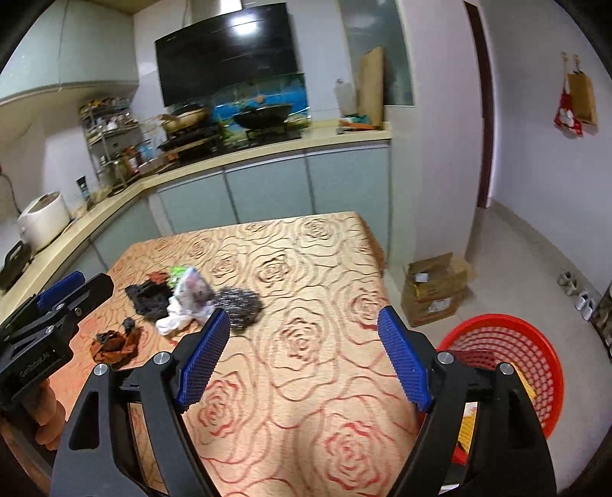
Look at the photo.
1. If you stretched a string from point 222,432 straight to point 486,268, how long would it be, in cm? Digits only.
155.6
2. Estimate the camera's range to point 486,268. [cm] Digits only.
114.1
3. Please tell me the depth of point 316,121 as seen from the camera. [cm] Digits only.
133.1
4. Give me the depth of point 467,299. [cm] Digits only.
100.4
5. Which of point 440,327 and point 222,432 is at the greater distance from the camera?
point 440,327
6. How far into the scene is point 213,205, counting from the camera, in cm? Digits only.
102.0
